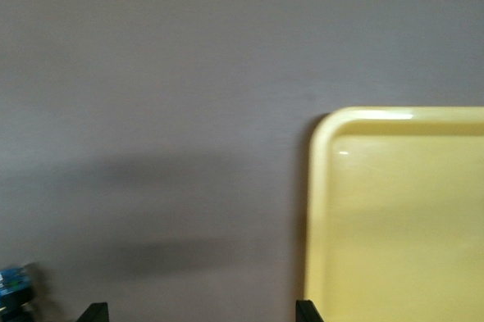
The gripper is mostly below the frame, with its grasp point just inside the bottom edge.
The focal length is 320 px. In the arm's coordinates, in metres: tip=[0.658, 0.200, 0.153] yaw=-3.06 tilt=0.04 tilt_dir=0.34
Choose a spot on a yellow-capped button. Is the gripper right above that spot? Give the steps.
Yellow-capped button: pixel (7, 311)
Going straight down, the gripper lands at: (216, 231)
Offset right in the image: about -0.198 m
Offset up in the image: about -0.068 m
Image right, in the arm's axes = (cos(yaw), sin(yaw)) = (cos(-3.06), sin(-3.06)) = (-0.997, -0.082)
Image up, in the arm's axes = (-sin(yaw), cos(yaw)) = (0.082, -0.997)
Move = offset right * image right + offset up * image up = -0.198 * (-0.997, -0.082) + (-0.068) * (0.082, -0.997) = (0.192, 0.084) m
Goal = tip + move = (0.658, 0.200) + (0.192, 0.084) = (0.850, 0.284) m
Distance to move = sqrt(0.192^2 + 0.084^2) = 0.210 m
Lined up (within 0.02 m)? 0.210 >= 0.02, so no
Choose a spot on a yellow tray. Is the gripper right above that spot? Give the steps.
Yellow tray: pixel (402, 240)
Going straight down, the gripper lands at: (216, 231)
Offset right in the image: about 0.186 m
Offset up in the image: about -0.011 m
Image right, in the arm's axes = (cos(yaw), sin(yaw)) = (cos(-3.06), sin(-3.06)) = (-0.997, -0.082)
Image up, in the arm's axes = (-sin(yaw), cos(yaw)) = (0.082, -0.997)
Move = offset right * image right + offset up * image up = 0.186 * (-0.997, -0.082) + (-0.011) * (0.082, -0.997) = (-0.186, -0.004) m
Goal = tip + move = (0.658, 0.200) + (-0.186, -0.004) = (0.472, 0.196) m
Distance to move = sqrt((-0.186)^2 + (-0.004)^2) = 0.186 m
Lined up (within 0.02 m)? 0.186 >= 0.02, so no
